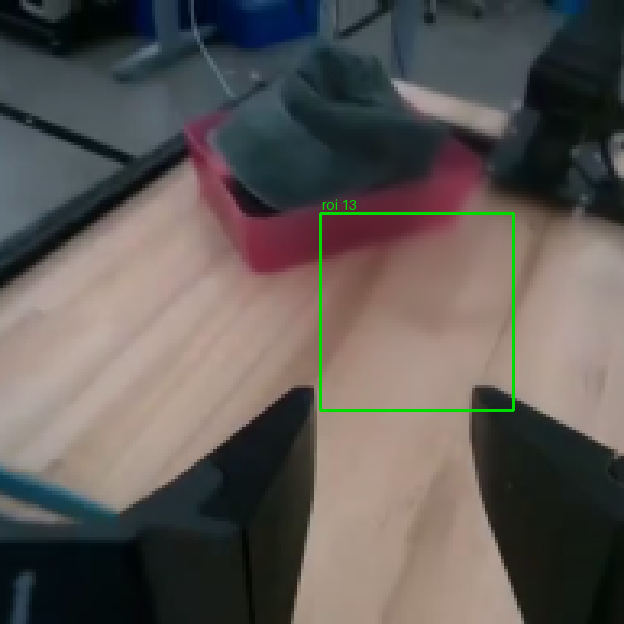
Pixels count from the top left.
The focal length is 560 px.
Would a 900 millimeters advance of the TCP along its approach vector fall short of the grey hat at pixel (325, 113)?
no
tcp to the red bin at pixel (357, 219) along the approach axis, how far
430 millimeters
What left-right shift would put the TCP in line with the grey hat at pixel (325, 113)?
29 millimeters to the left
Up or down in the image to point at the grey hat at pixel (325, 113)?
up
